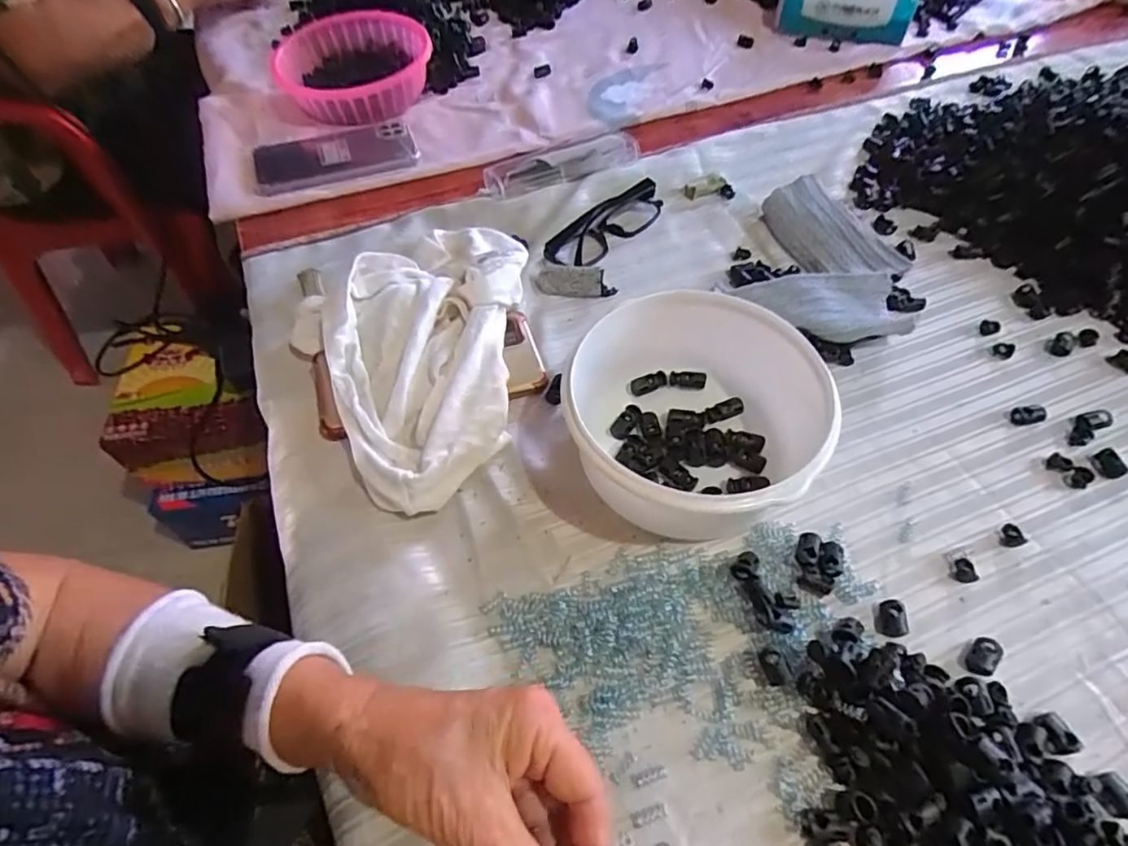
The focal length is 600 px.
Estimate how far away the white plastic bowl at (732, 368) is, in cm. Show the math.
Edge pixels: (564, 413), (841, 413)
Real span ~ 18.2 cm
Apparent span = 841 - 564 = 277 px
Depth = focal length * real span / apparent span = 600 * 18.2 / 277 = 39.4 cm
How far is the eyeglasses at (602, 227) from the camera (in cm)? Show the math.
Edge pixels: (544, 260), (655, 182)
Real span ~ 12.8 cm
Apparent span = sqrt((655 - 544)**2 + (260 - 182)**2) = 136 px
Depth = focal length * real span / apparent span = 600 * 12.8 / 136 = 56.5 cm
